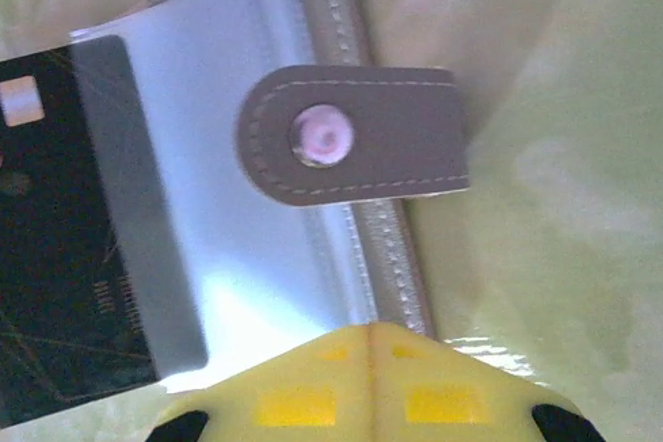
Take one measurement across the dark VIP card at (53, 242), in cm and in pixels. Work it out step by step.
Physical size ≈ 8.6 cm
Edge pixels: (10, 59), (91, 400)
Apparent size = √((91 - 10)² + (400 - 59)²) = 350 px
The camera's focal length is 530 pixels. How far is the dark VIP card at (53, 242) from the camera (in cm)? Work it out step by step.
Distance = focal length · physical size / apparent size = 530 · 8.6 / 350 = 13.0 cm
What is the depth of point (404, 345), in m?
0.081
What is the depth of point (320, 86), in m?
0.080
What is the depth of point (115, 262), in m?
0.131
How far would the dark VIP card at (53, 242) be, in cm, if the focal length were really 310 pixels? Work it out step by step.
Distance = focal length · physical size / apparent size = 310 · 8.6 / 350 = 7.6 cm
